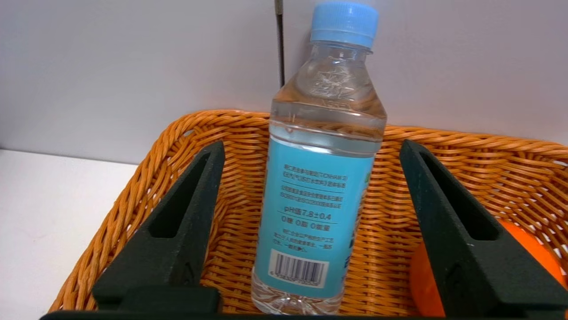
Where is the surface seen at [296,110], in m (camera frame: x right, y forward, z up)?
(0.005, 0.148, 0.027)

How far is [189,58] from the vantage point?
0.21 m

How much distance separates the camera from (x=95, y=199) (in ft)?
0.97

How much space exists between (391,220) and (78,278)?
0.22 metres

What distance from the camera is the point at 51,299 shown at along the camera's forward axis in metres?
0.23

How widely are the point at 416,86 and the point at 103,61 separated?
0.767 feet

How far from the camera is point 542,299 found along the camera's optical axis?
0.06 m

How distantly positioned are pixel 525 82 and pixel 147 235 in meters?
0.23

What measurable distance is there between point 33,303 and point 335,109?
276 mm

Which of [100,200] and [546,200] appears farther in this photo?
[100,200]

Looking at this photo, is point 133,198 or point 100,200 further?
point 100,200

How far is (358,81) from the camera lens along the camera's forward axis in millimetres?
154

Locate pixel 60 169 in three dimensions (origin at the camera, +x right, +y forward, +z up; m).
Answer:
(-0.259, 0.327, -0.006)

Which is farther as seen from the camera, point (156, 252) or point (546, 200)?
point (546, 200)

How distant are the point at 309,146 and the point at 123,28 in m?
0.16

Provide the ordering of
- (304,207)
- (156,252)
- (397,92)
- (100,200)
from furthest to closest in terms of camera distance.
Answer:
(100,200) > (397,92) > (304,207) > (156,252)

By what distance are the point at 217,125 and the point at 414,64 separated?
5.73 inches

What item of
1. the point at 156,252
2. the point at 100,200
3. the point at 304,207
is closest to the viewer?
the point at 156,252

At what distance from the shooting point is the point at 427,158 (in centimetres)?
11.6

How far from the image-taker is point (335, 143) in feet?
0.48

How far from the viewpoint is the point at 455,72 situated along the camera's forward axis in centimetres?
18.6

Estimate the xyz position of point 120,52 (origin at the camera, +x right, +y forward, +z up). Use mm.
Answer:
(-124, 214, 83)

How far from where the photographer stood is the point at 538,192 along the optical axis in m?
0.21
